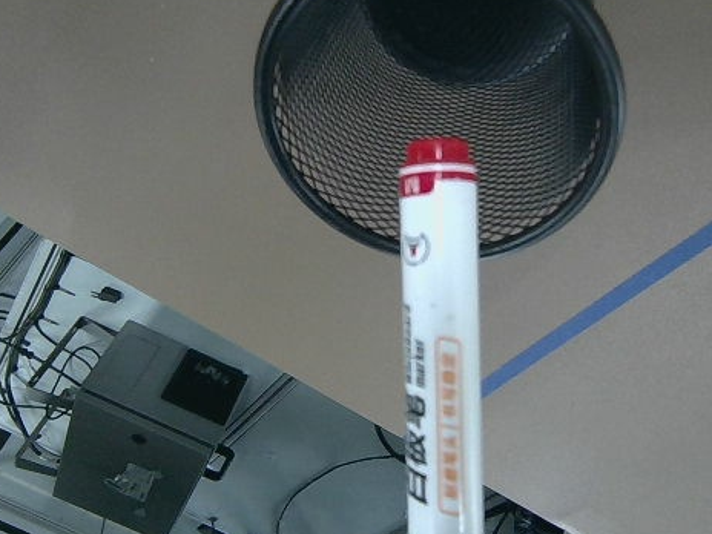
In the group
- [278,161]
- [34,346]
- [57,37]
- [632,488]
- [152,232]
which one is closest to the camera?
[278,161]

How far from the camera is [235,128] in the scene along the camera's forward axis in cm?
31.1

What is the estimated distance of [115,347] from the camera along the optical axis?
5.052ft

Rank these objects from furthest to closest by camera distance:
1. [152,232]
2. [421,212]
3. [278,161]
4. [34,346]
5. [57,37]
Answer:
[34,346], [152,232], [57,37], [278,161], [421,212]

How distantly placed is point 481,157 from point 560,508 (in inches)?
12.14

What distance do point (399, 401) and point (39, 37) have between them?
0.259 metres

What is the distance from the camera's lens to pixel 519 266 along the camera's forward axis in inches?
12.94

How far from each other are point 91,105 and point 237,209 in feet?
0.253

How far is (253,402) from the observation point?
5.733 ft

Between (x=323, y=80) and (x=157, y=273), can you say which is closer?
(x=323, y=80)

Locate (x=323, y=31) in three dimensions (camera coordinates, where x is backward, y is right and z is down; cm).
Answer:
(-21.5, -1.0, -7.0)

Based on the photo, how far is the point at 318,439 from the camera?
5.911 feet

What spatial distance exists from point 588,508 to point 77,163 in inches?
14.28

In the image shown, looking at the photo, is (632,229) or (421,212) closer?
(421,212)

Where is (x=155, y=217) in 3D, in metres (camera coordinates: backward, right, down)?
(-0.357, -0.098, -0.024)

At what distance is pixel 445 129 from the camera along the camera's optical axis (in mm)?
249

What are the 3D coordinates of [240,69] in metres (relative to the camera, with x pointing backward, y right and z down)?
(-0.292, -0.047, -0.080)

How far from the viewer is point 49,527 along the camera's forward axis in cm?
86.8

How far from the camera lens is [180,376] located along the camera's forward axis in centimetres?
155.9

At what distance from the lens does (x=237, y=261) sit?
0.365m

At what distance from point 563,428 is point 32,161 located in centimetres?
31.2

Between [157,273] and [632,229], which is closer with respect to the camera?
[632,229]

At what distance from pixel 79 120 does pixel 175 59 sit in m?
0.063
